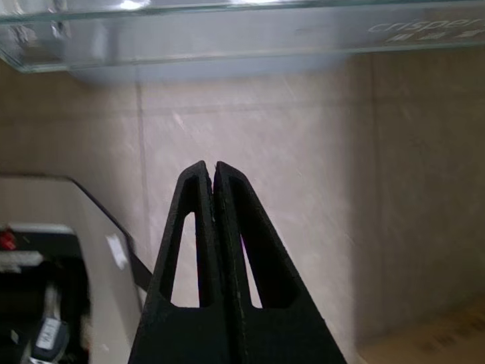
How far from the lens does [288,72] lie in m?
1.131

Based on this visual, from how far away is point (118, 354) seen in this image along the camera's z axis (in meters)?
0.878

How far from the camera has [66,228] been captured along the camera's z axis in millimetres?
861

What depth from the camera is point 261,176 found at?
1142 mm

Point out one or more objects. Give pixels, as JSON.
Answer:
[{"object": "cardboard box", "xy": [481, 349]}]
